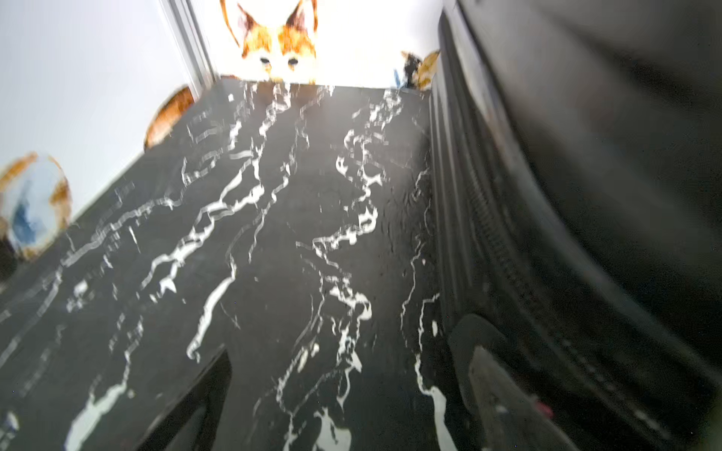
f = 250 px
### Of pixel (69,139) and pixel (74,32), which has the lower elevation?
Pixel (69,139).

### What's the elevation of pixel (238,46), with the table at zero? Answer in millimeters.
28mm.

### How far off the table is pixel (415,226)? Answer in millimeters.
0mm.

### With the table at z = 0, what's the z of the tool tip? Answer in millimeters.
54mm.

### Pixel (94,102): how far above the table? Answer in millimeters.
28mm.

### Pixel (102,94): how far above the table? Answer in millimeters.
31mm.

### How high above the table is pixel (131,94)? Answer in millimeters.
16mm.

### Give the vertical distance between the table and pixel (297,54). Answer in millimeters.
20mm.

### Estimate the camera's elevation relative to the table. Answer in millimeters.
158mm.

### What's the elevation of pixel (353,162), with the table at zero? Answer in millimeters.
0mm.

